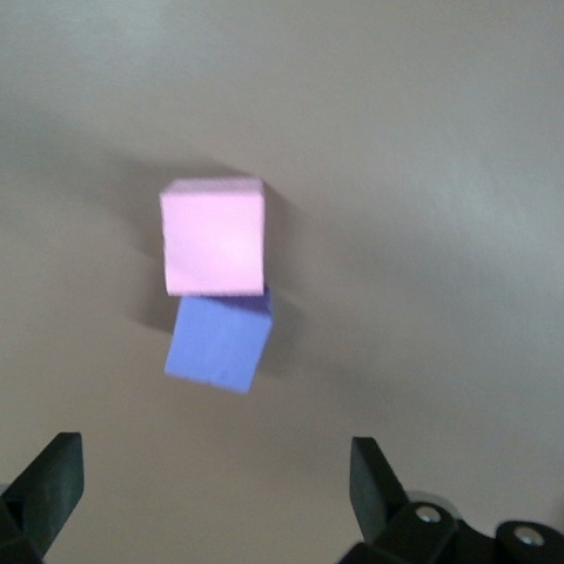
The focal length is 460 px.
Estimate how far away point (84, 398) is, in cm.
38.5
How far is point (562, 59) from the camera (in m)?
0.288
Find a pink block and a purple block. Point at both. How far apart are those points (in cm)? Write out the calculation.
Pink block: pixel (212, 216), depth: about 26.7 cm
Purple block: pixel (220, 340), depth: about 29.7 cm
Gap in the image plane: about 7.6 cm
Depth gap = 29.7 - 26.7 = 3.0 cm
Total distance = sqrt(gap in the image plane^2 + depth gap^2) = sqrt(7.6^2 + 3.0^2) = 8.2 cm
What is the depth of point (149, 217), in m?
0.329
